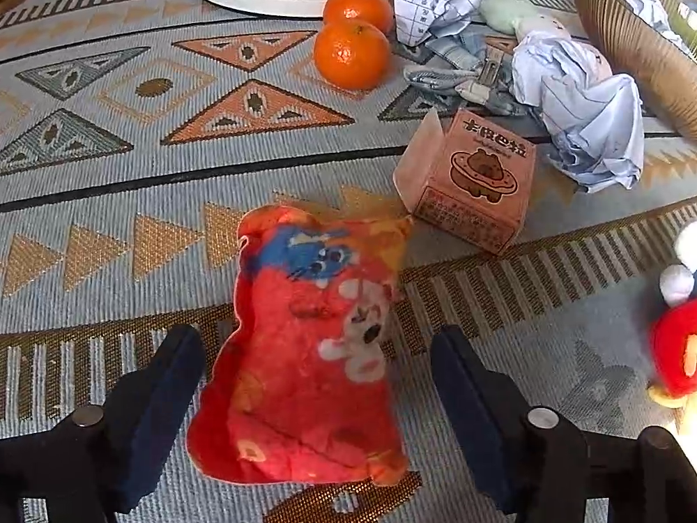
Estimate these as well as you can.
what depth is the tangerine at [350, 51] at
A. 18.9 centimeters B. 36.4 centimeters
A. 18.9 centimeters
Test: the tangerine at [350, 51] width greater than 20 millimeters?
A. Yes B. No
A. Yes
